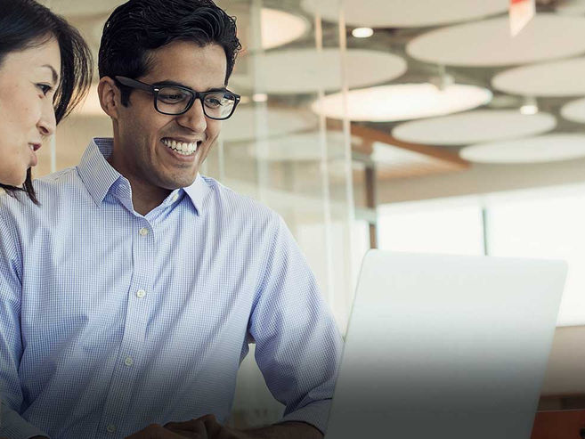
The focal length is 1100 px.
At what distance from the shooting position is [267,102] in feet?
14.1

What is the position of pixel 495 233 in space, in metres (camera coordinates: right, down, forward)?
(2.24, 0.16, 11.99)

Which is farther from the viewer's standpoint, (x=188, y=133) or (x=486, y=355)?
(x=188, y=133)

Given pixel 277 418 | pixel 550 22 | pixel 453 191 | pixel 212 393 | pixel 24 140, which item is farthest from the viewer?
pixel 453 191

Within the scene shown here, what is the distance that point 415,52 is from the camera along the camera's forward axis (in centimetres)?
614

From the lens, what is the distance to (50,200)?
163 cm

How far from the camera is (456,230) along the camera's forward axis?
1248cm

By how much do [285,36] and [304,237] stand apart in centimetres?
83

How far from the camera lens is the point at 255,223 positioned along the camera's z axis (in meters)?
1.69

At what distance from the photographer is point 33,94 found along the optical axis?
52.5 inches

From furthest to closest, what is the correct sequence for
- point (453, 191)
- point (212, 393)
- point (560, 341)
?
point (453, 191) > point (560, 341) > point (212, 393)

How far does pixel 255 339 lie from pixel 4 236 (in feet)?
1.28

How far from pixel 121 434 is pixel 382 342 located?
656 millimetres

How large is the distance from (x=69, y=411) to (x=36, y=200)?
0.29 meters

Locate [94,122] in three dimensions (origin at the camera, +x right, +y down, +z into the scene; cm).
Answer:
(-48, -24, 272)

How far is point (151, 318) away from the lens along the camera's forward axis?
62.1 inches

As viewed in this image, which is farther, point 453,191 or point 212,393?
point 453,191

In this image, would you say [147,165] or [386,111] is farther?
[386,111]

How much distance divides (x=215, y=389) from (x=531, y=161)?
9.74 meters

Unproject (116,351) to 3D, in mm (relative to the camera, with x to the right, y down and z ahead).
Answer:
(-243, 182, 1548)

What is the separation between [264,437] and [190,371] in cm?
26

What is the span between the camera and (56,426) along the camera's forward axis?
1.54 meters

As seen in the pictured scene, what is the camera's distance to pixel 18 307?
1.54 metres
